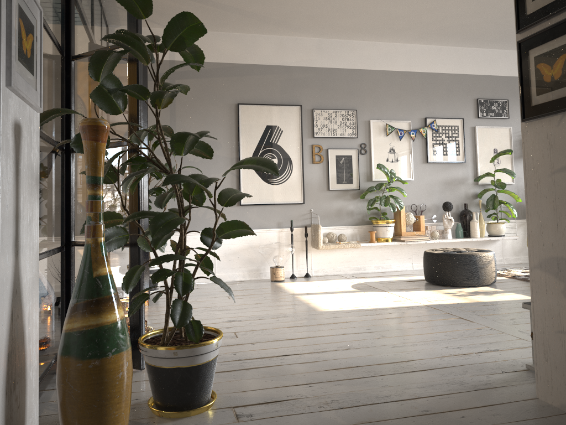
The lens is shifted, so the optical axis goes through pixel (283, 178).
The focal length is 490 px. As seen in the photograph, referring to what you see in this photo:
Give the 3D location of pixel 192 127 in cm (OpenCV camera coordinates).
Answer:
(-108, -61, 580)

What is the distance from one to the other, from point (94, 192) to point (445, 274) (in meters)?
4.20

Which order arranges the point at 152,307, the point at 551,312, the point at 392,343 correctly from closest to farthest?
the point at 551,312 → the point at 392,343 → the point at 152,307

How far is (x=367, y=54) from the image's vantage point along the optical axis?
642cm

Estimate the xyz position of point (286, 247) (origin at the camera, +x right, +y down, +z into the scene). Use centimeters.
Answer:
(4, 77, 552)

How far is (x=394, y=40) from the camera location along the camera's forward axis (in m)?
6.41

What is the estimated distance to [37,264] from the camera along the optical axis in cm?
163

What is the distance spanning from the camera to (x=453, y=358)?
2634 millimetres

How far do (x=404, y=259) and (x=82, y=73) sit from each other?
15.5 feet

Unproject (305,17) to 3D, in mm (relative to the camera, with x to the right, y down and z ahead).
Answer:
(256, -1837, 5583)

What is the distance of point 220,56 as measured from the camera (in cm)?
594

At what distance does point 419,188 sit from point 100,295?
5560mm

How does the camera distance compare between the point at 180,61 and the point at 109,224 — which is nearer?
the point at 109,224

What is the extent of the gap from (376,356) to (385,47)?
4.74 meters

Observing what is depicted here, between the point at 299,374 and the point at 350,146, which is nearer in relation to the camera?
the point at 299,374

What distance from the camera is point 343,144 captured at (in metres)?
6.25

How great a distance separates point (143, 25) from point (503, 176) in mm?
5099

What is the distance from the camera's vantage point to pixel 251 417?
77.1 inches

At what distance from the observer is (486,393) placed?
2143 millimetres

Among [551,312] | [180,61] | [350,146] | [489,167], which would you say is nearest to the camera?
[551,312]

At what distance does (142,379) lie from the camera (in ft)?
8.05

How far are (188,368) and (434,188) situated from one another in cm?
519

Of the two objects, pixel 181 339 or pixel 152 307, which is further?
pixel 152 307
